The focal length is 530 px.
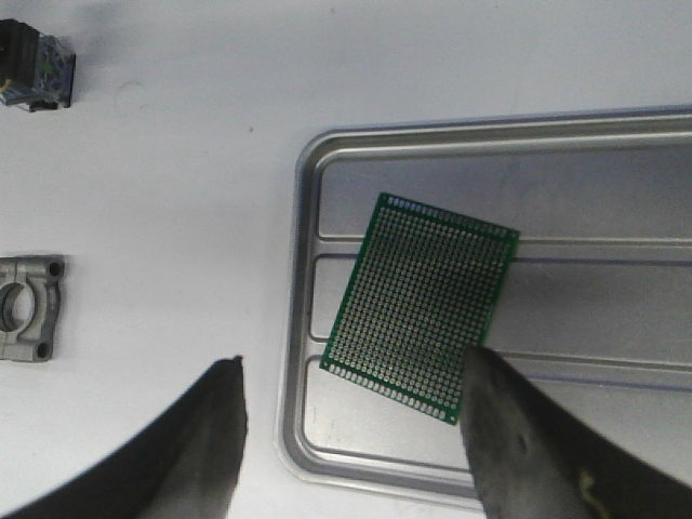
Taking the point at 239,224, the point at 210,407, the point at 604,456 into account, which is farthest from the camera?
the point at 239,224

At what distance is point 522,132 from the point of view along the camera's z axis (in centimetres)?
21.5

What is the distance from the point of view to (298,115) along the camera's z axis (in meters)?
0.251

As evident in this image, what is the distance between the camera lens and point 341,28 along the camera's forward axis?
0.251m

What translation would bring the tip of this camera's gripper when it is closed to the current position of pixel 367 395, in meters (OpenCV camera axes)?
(0.006, 0.030, 0.104)

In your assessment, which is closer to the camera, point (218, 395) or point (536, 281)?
point (218, 395)

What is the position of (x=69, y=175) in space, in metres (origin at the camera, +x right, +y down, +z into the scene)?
(-0.149, -0.039, 0.285)

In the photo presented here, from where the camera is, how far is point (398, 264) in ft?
0.737

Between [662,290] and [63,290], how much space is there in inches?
10.77

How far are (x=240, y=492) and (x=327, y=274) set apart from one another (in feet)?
0.335

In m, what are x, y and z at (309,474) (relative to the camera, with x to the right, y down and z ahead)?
(-0.017, 0.094, 0.221)

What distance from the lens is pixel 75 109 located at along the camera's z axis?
29.0 cm

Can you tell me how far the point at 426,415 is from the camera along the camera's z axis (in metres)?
0.211

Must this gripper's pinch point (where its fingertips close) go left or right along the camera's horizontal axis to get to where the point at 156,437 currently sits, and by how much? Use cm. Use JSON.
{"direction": "left", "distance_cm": 3.1}

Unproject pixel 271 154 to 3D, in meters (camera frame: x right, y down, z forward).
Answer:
(-0.037, -0.045, 0.253)

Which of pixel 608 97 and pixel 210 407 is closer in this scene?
pixel 210 407

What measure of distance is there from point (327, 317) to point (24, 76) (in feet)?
0.648

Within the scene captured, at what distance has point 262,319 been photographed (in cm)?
24.2

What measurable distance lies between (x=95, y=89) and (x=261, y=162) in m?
0.110

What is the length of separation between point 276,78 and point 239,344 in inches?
5.05

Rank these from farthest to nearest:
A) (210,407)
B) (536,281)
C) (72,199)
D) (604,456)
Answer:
(72,199)
(536,281)
(210,407)
(604,456)

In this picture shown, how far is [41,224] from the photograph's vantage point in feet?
0.934

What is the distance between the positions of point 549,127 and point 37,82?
9.93 inches

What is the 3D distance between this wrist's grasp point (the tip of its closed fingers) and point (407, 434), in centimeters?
10.8

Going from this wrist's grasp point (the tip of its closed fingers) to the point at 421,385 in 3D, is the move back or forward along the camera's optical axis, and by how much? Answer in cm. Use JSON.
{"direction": "forward", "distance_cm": 9.6}

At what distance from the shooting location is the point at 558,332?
0.201 metres

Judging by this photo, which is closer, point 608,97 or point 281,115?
point 608,97
